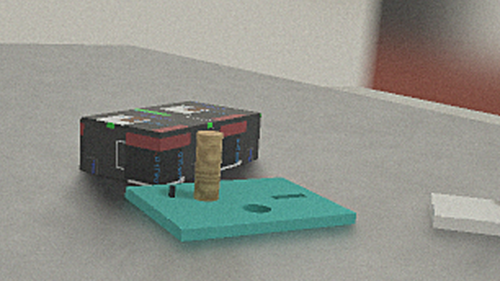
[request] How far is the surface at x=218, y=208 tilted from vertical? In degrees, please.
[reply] About 88°.
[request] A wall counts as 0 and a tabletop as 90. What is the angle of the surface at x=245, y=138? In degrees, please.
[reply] About 0°.
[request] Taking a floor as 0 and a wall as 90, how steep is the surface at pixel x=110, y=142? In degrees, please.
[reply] About 90°.
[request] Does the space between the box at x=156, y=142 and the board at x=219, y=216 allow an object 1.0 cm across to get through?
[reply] Yes.
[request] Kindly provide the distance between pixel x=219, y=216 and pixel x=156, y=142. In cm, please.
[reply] About 11.3 cm.
